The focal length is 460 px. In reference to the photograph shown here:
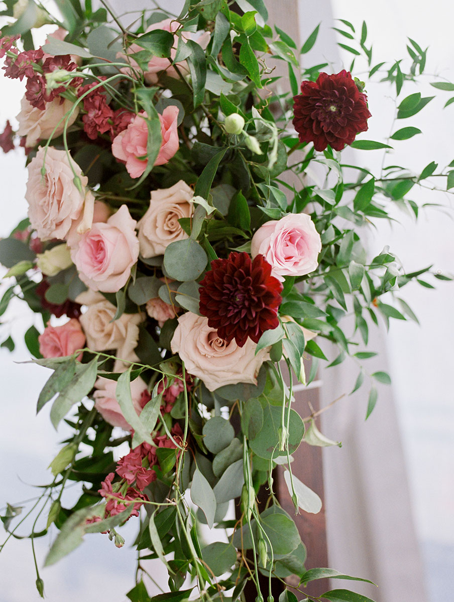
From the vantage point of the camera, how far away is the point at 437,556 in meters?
0.56

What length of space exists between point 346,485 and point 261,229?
1.42ft

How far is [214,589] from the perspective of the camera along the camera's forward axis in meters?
0.41

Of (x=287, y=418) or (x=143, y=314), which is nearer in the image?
(x=287, y=418)

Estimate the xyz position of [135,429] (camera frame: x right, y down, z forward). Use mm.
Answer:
(-57, 79, 284)

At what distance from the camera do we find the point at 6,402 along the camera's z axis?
735 mm

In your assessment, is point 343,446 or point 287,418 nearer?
point 287,418

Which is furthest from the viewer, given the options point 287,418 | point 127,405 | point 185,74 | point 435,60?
point 435,60

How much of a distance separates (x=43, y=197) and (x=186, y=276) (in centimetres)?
18

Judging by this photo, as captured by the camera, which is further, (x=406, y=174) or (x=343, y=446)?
(x=343, y=446)

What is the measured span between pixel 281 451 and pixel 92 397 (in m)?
0.23

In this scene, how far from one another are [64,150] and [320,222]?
27 cm

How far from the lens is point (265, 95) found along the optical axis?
56 cm

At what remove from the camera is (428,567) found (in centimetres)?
56

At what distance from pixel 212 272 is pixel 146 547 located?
10.4 inches

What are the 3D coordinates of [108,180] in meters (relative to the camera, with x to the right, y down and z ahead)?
(-0.13, -0.14, 0.51)

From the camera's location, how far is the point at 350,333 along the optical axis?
67 centimetres

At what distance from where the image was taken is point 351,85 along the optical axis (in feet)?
1.31

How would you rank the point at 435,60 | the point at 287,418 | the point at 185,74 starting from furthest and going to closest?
the point at 435,60 → the point at 185,74 → the point at 287,418

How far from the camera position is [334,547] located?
62cm

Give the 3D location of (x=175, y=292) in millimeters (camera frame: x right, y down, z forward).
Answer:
(-47, -8, 411)

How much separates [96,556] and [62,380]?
0.53 metres

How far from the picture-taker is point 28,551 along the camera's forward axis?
70 centimetres
